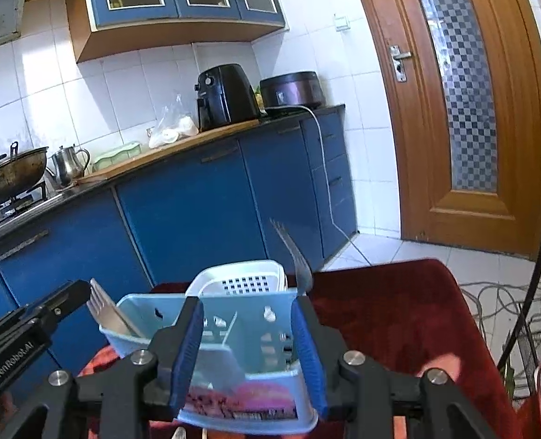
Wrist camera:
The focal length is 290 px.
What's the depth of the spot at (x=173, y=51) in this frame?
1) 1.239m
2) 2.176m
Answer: 1
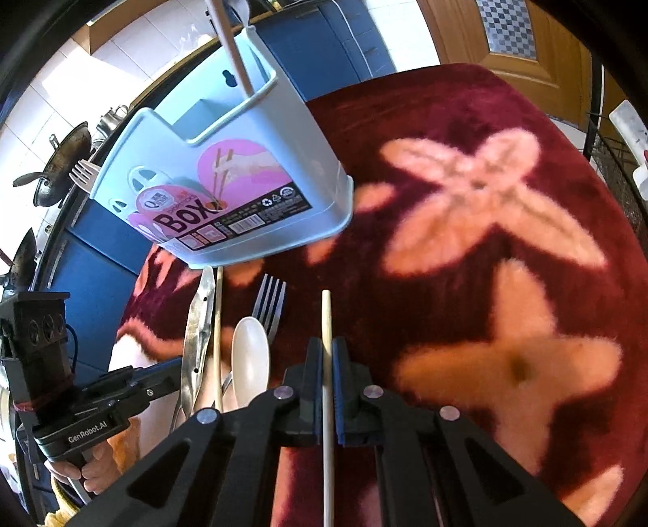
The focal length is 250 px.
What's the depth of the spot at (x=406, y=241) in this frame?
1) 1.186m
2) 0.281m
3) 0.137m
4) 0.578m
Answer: 3
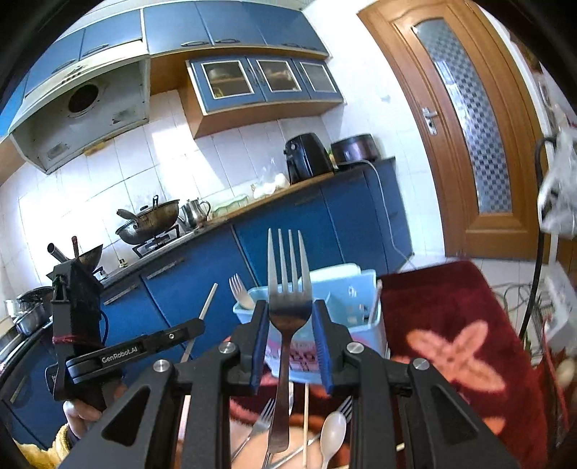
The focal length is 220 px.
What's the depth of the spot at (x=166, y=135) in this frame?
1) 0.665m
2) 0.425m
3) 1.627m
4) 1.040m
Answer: 4
